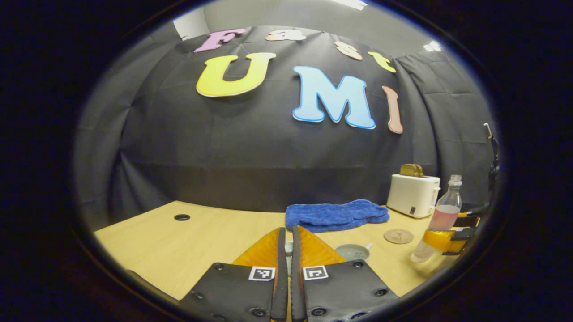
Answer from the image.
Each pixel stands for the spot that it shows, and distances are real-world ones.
The direct distance between the point at (366, 227) and the point at (282, 127) works out to 49.0 cm.
Of the two, the point at (366, 227) and the point at (303, 201), the farther is the point at (303, 201).
The point at (300, 179) lies at a distance from the point at (375, 145) of about 38.9 cm.
The camera sees the point at (282, 215) at a depth of 49.8 cm.
Taking depth into account, the point at (246, 204) and the point at (303, 201) are 22.1 cm apart.
Measured from the camera, the point at (246, 204) is 51.3 cm away.
